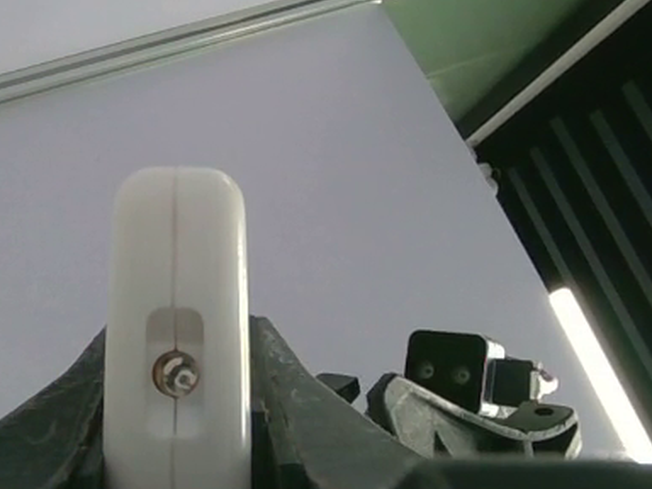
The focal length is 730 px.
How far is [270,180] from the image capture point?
3.136 ft

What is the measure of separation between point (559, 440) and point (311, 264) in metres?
0.65

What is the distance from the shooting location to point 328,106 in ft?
3.34

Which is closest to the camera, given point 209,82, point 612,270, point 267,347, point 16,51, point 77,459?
point 77,459

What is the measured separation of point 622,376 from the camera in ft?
8.78

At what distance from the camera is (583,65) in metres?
2.29

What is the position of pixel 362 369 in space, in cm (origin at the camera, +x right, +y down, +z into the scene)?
(4.0, 15.2, 91.1)

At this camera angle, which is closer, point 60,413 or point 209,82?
point 60,413

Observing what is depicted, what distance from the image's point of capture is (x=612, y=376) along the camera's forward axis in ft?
8.78

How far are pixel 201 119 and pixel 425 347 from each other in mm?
644

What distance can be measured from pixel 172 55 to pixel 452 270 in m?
0.47

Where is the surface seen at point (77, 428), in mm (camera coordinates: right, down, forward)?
(-29, 21, 81)

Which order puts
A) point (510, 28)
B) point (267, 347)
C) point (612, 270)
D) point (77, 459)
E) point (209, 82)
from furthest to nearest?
point (612, 270) → point (510, 28) → point (209, 82) → point (267, 347) → point (77, 459)

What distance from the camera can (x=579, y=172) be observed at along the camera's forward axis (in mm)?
2498

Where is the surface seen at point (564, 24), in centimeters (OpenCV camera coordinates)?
(66.0, -62.2, 218.4)

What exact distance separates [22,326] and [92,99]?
0.31 meters

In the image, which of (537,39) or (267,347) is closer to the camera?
(267,347)

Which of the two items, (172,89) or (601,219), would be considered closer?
(172,89)

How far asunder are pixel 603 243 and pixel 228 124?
1947mm

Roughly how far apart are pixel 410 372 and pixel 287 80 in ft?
2.28

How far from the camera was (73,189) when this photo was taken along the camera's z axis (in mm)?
873

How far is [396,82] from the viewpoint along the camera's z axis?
41.88 inches

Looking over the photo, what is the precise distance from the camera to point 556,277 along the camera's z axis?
9.168 ft
